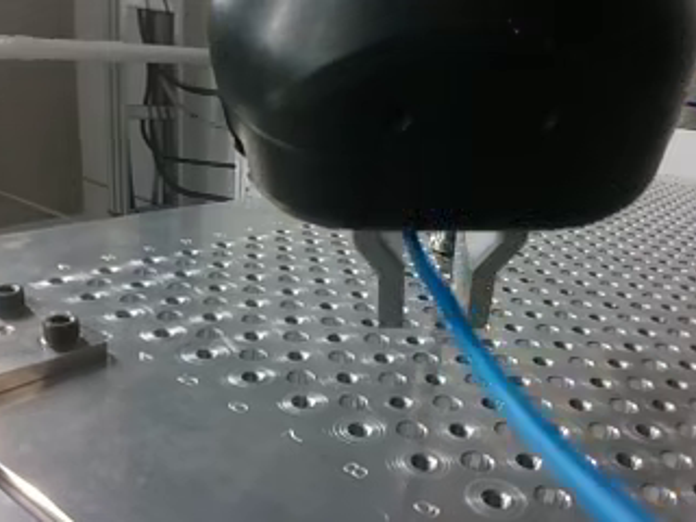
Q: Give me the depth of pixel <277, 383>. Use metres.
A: About 0.194 metres from the camera.
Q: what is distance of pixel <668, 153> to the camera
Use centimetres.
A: Roughly 110.8 centimetres from the viewpoint.
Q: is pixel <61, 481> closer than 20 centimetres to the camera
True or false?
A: True
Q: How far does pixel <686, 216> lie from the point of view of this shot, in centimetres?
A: The depth is 50.1 centimetres.
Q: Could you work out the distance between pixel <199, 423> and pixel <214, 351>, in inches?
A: Roughly 1.6 inches.
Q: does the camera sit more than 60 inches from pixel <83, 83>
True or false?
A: True
